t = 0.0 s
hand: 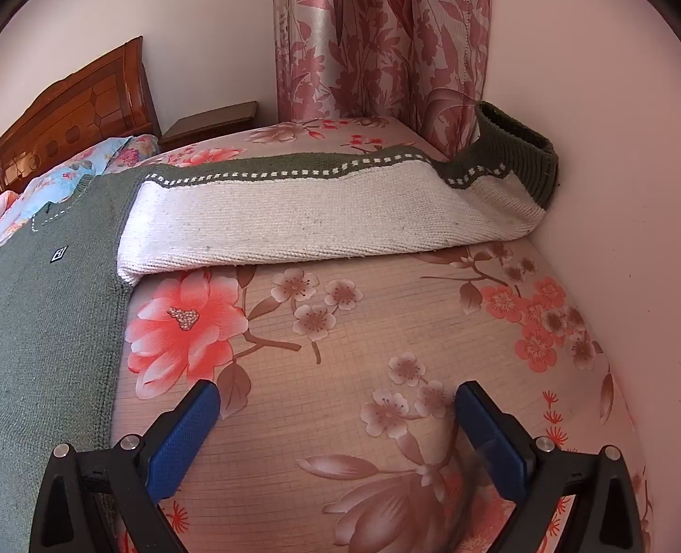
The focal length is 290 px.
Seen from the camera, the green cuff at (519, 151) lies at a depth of 14.7 centimetres.
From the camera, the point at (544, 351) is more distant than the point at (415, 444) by 2.5 centimetres.
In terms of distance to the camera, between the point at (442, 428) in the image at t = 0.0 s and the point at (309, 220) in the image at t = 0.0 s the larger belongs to the point at (309, 220) in the image at t = 0.0 s.
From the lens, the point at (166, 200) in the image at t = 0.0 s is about 18.7 centimetres away.
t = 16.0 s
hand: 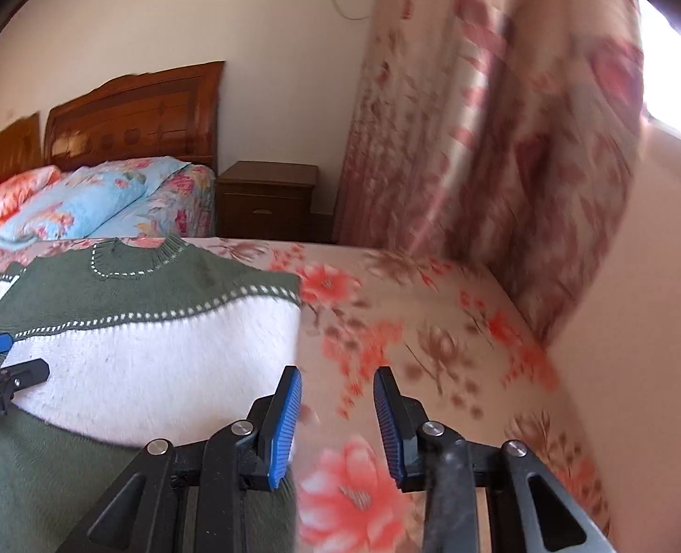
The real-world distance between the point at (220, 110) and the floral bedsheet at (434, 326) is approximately 157.3 centimetres.
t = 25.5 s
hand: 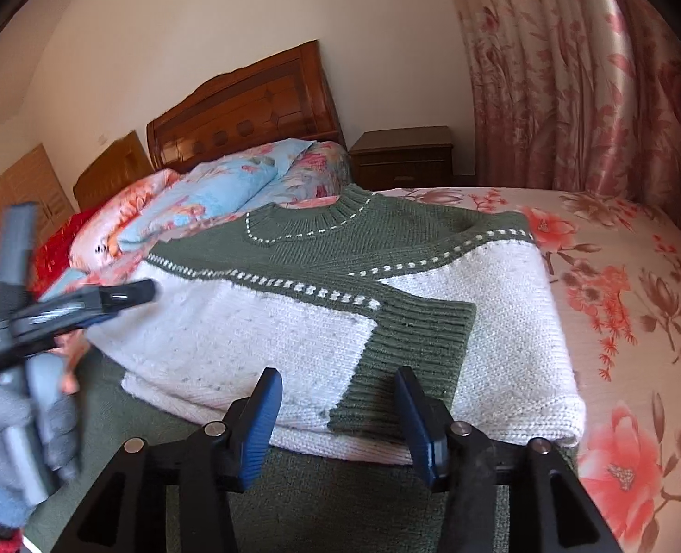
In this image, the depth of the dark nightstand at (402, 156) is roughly 113.4 centimetres.
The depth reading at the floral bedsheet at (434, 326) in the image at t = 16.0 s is 26.3 centimetres.
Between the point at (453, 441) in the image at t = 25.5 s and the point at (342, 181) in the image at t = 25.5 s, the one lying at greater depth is the point at (342, 181) in the image at t = 25.5 s.
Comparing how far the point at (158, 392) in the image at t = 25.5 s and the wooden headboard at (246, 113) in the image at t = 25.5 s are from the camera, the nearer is the point at (158, 392) in the image at t = 25.5 s.
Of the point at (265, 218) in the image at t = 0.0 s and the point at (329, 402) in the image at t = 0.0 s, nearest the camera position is the point at (329, 402) in the image at t = 0.0 s.
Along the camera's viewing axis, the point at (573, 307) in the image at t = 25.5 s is 13.9 centimetres out.
